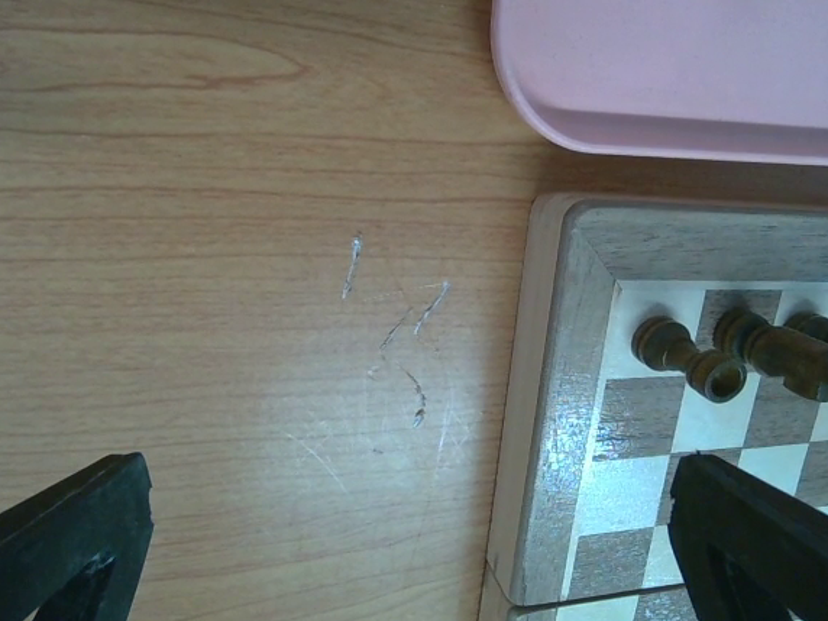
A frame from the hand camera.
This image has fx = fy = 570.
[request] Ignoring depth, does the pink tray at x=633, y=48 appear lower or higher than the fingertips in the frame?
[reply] Higher.
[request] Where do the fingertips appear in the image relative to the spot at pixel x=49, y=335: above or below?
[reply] Below.
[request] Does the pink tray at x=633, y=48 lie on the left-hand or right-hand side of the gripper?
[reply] Right.
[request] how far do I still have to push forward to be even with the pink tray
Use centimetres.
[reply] 11.8 cm.
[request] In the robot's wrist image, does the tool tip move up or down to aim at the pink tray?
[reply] Up.
